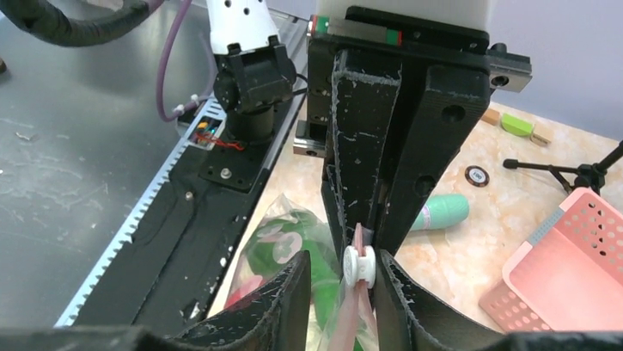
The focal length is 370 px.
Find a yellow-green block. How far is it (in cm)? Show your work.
Position in the image: (517, 126)
Edge pixels: (501, 120), (532, 132)
Size in pixels = √((532 − 501)² + (132 − 120)²) = 33 px
True size ≈ 5.7 cm
Distance from the camera = focal length × true size ÷ size in pixels = 370 × 5.7 ÷ 33 = 63.9 cm
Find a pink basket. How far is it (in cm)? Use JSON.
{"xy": [591, 279], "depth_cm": 51.5}
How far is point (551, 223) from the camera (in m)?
0.450
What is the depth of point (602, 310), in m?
0.491
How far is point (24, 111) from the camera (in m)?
0.485
